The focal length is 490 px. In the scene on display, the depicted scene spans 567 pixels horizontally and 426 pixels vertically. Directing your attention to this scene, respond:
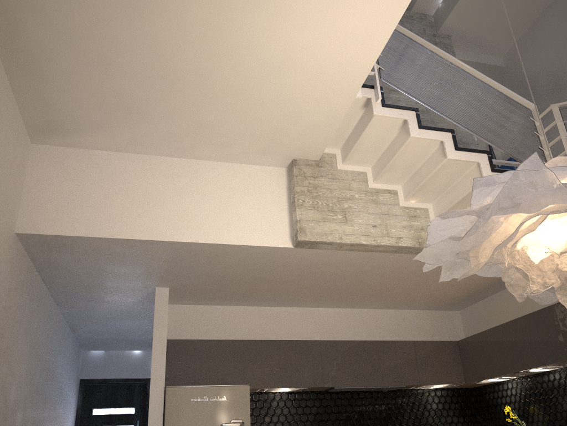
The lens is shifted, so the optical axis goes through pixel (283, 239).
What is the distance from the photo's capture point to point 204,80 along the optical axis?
3.53 meters

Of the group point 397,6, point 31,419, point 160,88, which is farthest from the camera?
point 31,419

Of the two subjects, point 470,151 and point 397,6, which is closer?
point 397,6

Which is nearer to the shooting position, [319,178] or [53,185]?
[53,185]

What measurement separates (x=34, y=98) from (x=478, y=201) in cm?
331

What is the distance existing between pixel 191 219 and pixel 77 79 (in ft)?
4.56

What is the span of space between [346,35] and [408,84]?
3.26 ft

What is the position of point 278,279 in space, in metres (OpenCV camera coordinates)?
(-0.05, 0.42, 5.15)

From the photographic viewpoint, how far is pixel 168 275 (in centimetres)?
485

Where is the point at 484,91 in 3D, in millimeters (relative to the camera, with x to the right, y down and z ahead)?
(1722, -1274, 4205)

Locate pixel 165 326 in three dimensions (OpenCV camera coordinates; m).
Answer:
(-1.21, 0.89, 5.04)

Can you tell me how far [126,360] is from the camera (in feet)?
26.3

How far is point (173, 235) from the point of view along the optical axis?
13.5 ft

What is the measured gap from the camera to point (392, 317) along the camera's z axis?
6.44m

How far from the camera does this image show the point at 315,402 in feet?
18.8

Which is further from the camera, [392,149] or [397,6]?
[392,149]

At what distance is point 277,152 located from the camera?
14.5 ft

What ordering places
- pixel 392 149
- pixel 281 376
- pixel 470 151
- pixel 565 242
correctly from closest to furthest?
pixel 565 242 → pixel 470 151 → pixel 392 149 → pixel 281 376

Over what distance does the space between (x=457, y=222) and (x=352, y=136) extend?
264 centimetres

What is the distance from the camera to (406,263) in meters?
4.89

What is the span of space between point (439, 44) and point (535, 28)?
3.59 feet

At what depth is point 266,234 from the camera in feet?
14.3

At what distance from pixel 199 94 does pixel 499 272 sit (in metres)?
2.48
